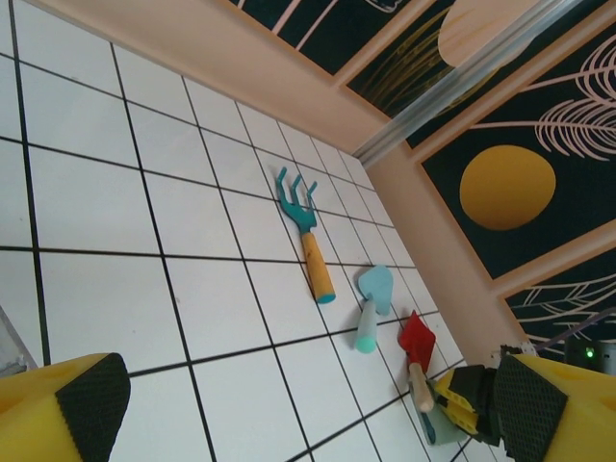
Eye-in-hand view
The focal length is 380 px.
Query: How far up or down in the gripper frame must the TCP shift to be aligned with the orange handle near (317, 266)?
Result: down 186 mm
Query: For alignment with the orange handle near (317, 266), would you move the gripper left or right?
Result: right
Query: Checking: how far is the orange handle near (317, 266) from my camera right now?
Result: approximately 495 mm
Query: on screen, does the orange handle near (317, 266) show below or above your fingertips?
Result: above
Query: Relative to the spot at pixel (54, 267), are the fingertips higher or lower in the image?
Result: lower
